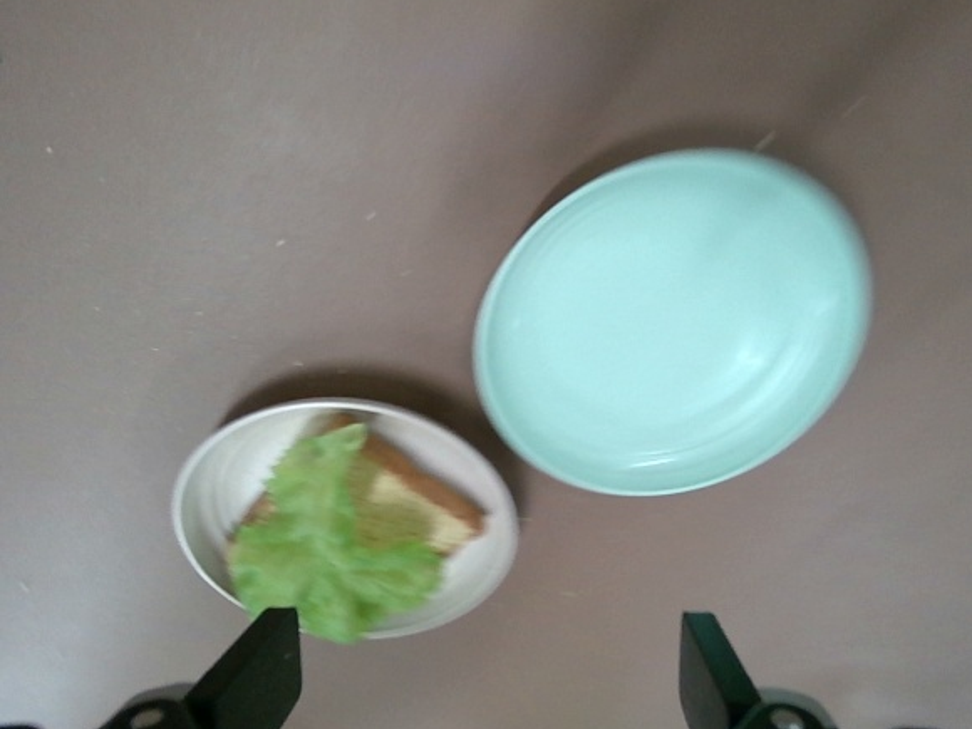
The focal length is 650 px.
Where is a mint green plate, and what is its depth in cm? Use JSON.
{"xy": [671, 320], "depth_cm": 34.6}
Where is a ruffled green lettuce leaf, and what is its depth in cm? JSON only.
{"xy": [327, 550], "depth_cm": 36.5}
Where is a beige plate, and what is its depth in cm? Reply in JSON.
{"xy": [196, 488], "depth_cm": 36.9}
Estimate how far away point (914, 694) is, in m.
0.58
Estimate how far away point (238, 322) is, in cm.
33.7
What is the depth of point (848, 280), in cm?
32.0
